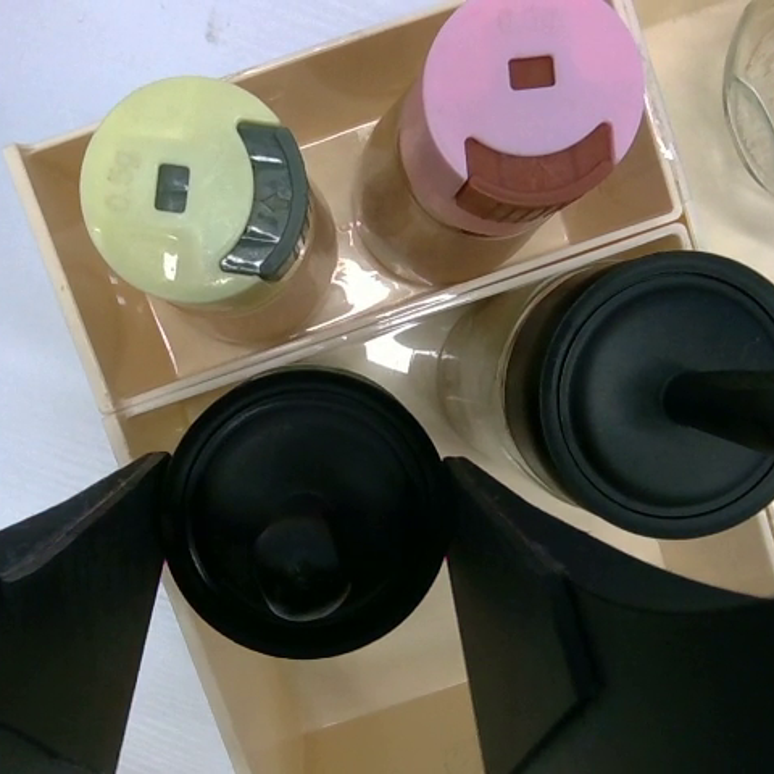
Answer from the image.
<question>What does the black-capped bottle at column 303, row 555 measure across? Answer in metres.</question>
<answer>I'd put it at 0.060 metres.</answer>
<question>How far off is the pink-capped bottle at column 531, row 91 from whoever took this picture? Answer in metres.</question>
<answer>0.127 metres.</answer>
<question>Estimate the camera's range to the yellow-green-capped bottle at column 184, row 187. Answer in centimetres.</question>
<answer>12.6 centimetres from the camera.</answer>
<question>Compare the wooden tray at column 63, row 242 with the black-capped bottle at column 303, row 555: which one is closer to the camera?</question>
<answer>Going with the black-capped bottle.</answer>
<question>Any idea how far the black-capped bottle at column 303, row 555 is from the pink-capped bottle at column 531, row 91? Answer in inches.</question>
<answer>About 4.0 inches, straight-line.</answer>
